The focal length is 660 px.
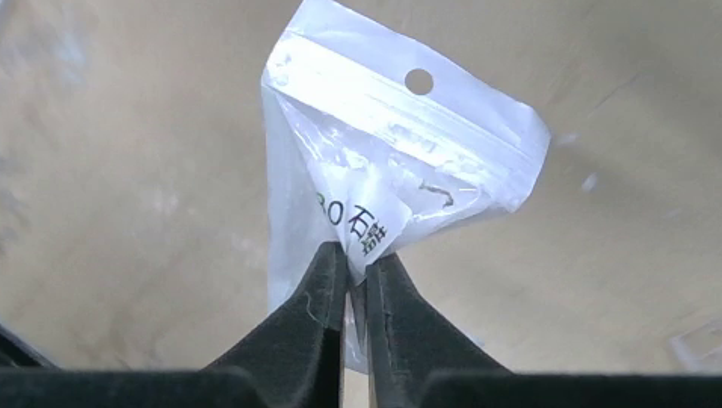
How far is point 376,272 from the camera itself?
12.2 cm

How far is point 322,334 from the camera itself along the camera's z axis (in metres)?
0.093

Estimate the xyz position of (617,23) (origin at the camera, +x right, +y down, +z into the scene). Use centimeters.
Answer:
(11.1, -7.8, 28.1)

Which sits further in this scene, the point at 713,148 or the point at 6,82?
the point at 6,82

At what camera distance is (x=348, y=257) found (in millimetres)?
141

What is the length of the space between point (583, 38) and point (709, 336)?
14.3 cm

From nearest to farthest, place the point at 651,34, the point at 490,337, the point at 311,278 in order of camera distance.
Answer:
the point at 311,278
the point at 651,34
the point at 490,337

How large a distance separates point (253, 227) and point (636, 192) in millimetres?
180

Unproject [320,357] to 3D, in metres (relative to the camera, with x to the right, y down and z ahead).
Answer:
(-0.005, 0.020, 0.084)

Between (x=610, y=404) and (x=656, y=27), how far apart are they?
0.929 feet

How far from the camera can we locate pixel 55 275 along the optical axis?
1.147 ft

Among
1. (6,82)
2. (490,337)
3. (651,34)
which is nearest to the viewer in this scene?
(651,34)

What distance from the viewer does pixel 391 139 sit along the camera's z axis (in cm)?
16.4

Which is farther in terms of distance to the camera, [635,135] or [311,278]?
[635,135]

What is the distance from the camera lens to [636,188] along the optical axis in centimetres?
28.9

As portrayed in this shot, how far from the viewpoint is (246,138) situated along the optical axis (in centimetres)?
31.9

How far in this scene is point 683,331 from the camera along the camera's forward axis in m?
0.293

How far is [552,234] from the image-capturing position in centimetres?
29.8

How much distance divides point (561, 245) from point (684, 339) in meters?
0.069

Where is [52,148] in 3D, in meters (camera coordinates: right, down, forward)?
(-0.161, -0.029, 0.340)

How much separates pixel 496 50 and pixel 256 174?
0.418ft

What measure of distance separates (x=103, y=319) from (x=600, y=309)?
25.0 cm
